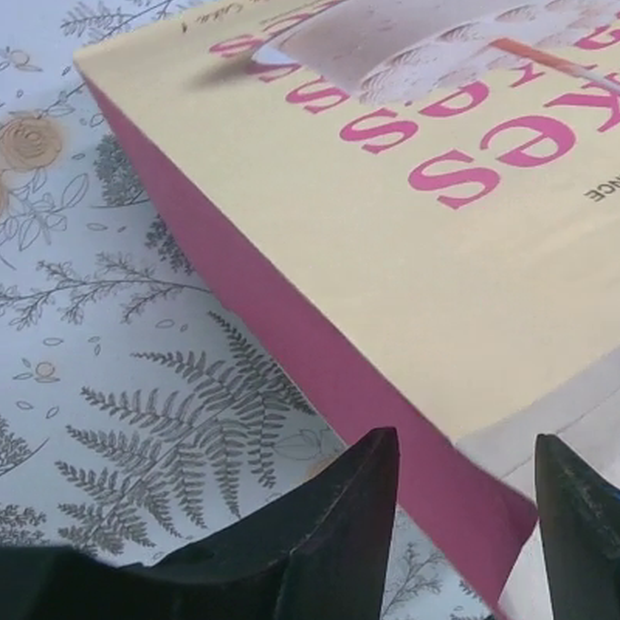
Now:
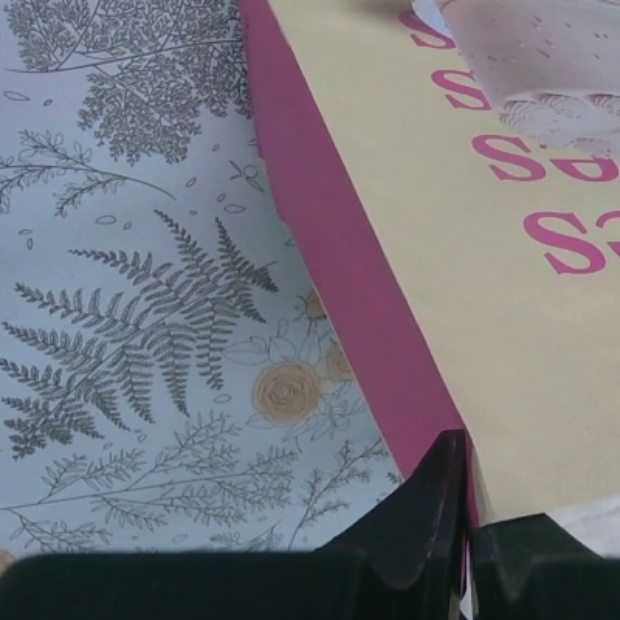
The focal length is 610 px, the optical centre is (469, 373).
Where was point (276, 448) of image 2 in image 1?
hidden
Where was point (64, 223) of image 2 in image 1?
[128, 329]
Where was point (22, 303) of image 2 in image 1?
[86, 405]
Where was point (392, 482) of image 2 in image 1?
[464, 593]
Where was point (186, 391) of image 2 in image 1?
[238, 491]
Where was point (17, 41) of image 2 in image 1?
[103, 186]
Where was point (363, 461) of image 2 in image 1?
[431, 567]
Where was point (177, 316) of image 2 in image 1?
[229, 412]
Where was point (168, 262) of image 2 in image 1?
[220, 360]
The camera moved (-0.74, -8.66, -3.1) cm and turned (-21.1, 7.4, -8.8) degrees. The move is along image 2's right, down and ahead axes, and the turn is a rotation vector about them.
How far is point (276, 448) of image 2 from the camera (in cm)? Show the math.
Match in image 1: hidden, so can't triangulate
Depth ~ 36.9 cm
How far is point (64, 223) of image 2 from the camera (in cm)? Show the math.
Match in image 1: (128, 329)
Lens distortion: too large to triangulate
Depth ~ 28.5 cm
